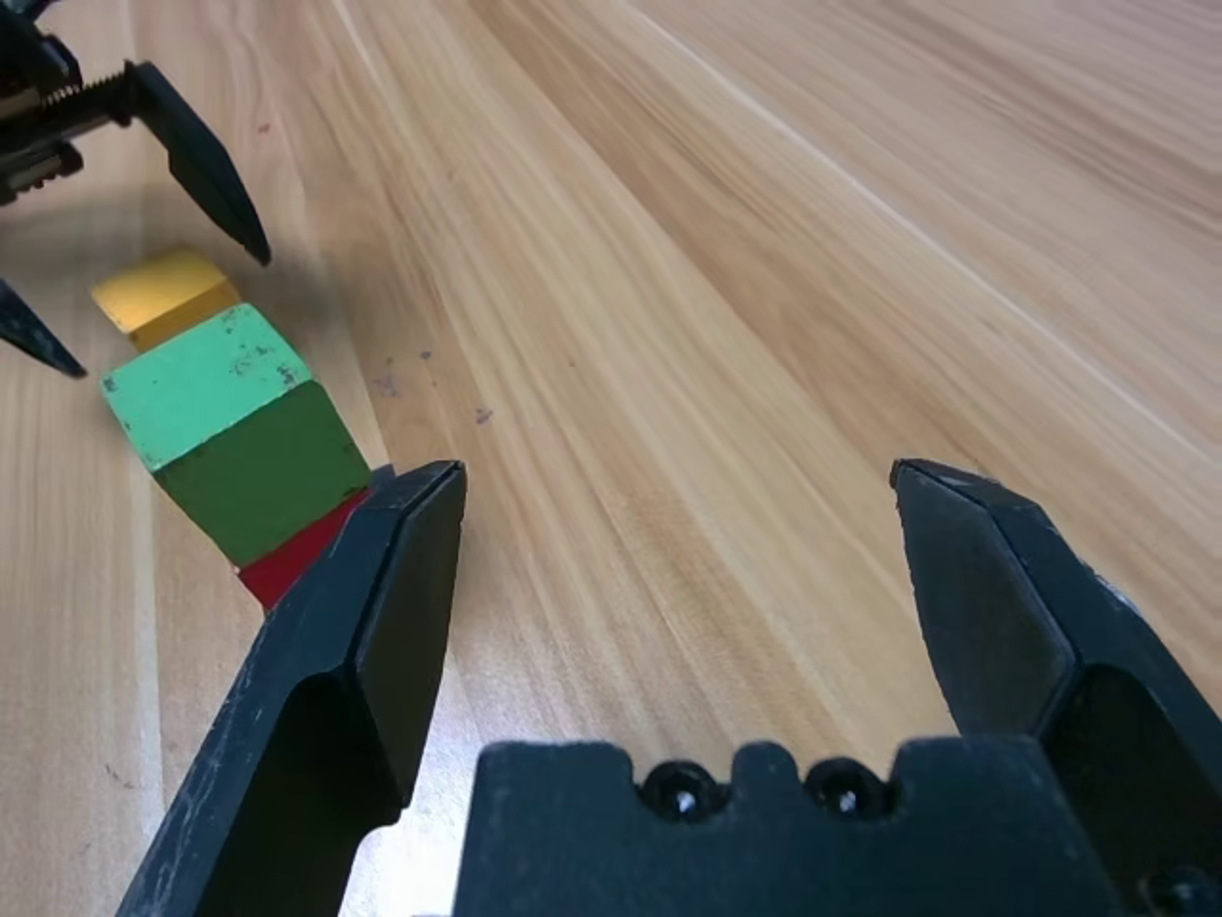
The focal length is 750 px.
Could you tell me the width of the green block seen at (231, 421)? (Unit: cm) 3.9 cm
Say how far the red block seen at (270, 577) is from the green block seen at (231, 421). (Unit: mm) 50 mm
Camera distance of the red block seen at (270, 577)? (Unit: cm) 19.4 cm
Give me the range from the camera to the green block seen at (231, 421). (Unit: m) 0.163 m
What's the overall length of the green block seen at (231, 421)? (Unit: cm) 5.5 cm
